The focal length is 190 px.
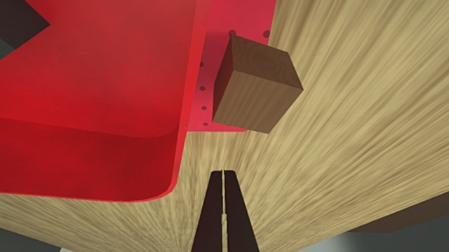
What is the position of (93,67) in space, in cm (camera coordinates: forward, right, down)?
(15.9, -10.8, -4.8)

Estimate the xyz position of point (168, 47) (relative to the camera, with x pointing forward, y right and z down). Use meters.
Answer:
(0.146, -0.042, -0.060)

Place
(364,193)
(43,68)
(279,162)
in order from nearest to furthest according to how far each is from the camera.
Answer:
1. (43,68)
2. (279,162)
3. (364,193)

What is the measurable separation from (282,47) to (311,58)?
0.092 ft

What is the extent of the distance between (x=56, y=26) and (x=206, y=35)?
0.104 meters

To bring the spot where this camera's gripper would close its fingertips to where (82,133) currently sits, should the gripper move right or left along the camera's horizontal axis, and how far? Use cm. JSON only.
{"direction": "left", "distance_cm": 15.9}

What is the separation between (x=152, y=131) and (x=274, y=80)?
15.8 cm

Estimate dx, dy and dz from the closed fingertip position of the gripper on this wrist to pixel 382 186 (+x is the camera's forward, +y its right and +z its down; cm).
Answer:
(22.1, 28.8, 7.9)

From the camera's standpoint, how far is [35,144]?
0.197 m

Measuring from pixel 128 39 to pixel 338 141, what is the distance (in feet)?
0.825

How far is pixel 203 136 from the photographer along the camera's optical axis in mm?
238

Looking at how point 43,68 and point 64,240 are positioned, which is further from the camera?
point 64,240

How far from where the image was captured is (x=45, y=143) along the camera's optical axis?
0.200m

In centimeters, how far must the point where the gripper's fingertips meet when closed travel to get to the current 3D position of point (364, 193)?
38.2

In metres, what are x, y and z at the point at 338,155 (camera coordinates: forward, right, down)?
(0.271, 0.160, 0.042)

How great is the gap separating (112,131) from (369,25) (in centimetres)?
26.0

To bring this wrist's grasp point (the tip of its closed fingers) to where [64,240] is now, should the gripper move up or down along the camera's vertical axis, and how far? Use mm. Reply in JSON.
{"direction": "down", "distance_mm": 396}

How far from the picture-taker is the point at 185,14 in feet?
0.424

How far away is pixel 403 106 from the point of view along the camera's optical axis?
199 mm

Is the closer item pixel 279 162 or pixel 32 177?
pixel 32 177

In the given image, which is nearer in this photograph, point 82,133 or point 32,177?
point 32,177

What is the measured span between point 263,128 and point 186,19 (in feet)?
0.312

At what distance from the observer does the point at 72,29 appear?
13.6 cm

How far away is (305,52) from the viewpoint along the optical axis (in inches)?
6.05

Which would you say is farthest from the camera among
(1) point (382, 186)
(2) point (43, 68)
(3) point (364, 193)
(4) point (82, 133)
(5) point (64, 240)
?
(5) point (64, 240)

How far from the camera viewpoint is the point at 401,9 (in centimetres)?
13.0

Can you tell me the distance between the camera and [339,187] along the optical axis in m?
0.354
